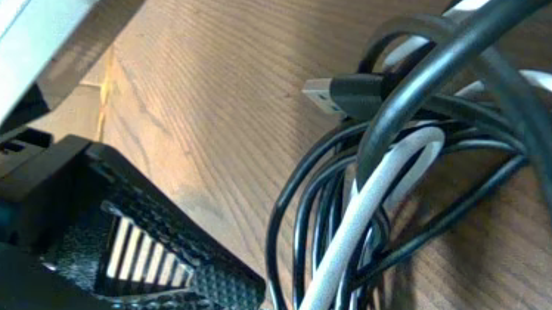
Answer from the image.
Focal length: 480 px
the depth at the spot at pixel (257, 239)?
Maybe 23.4 cm.
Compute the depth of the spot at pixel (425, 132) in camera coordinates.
Approximately 11.2 cm.
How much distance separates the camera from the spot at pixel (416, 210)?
It's 14.2 cm away.
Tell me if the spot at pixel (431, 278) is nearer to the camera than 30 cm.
Yes.
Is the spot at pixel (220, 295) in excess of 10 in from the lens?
No.
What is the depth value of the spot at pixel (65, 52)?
Roughly 9.1 cm.
